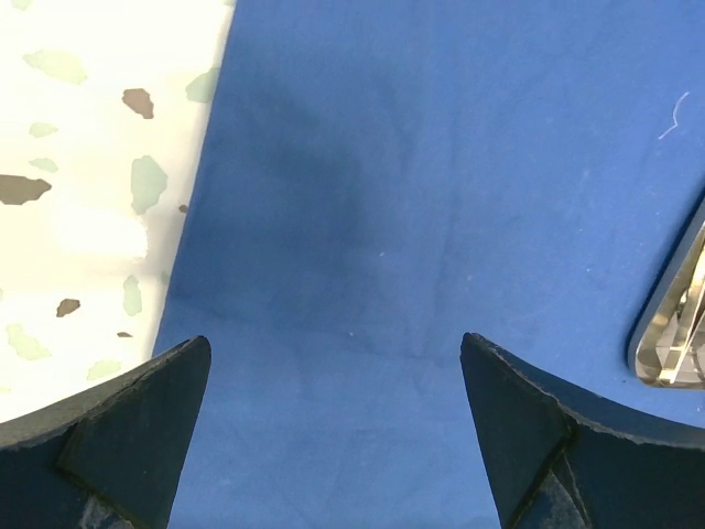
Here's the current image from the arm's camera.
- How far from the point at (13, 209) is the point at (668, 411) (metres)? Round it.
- 0.39 metres.
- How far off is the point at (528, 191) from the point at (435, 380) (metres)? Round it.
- 0.11 metres.
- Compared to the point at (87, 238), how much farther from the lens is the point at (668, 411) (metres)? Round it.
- 0.14 metres.
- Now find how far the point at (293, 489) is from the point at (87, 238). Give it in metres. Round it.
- 0.16 metres.
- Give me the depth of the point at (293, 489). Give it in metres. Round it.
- 0.23 metres.
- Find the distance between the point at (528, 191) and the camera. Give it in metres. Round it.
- 0.20 metres.
